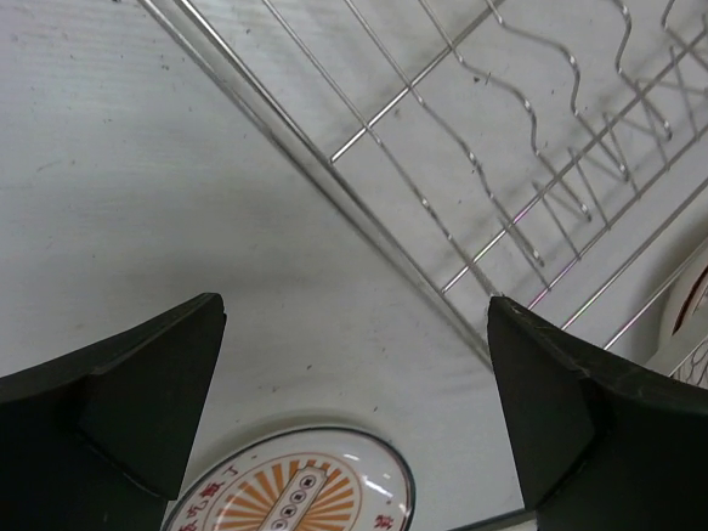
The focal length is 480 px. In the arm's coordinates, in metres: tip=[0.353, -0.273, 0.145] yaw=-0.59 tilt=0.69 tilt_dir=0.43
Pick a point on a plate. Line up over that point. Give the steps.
Plate: at (312, 484)
Spot straight below the gripper: (267, 217)
Gap right in the image ≈ 0.018 m
Gap up in the image ≈ -0.191 m
Image right, in the arm's axes = (cos(yaw), sin(yaw)) = (cos(-0.59), sin(-0.59)) = (0.831, -0.556)
Image up, in the arm's axes = (-sin(yaw), cos(yaw)) = (0.556, 0.831)
Move = gap right · image right + gap up · image up = 0.018 · (0.831, -0.556) + (-0.191) · (0.556, 0.831) = (-0.091, -0.169) m
Goal = tip + move = (0.353, -0.273) + (-0.091, -0.169) = (0.262, -0.442) m
Distance to move = √((-0.091)² + (-0.169)²) = 0.192 m
Already lined up (within 0.02 m)? 0.192 ≥ 0.02, so no
